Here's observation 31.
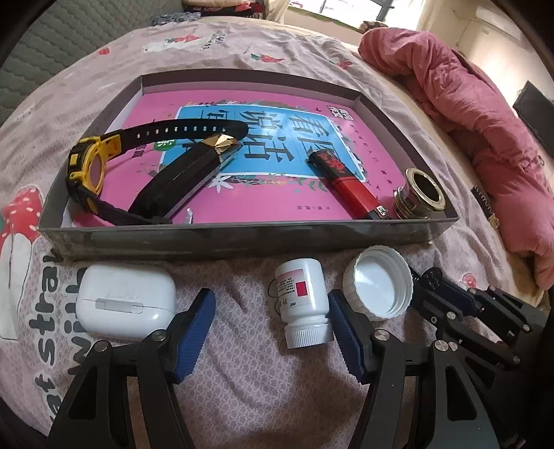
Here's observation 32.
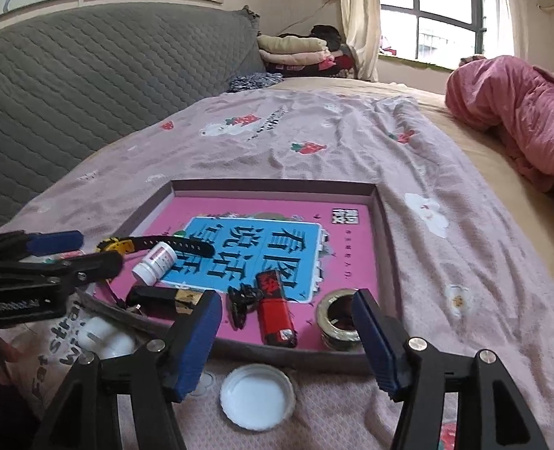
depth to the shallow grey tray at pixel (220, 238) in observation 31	9.6 cm
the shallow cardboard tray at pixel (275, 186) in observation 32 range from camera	33.9 cm
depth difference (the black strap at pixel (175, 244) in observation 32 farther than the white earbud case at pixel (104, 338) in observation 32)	9.0 cm
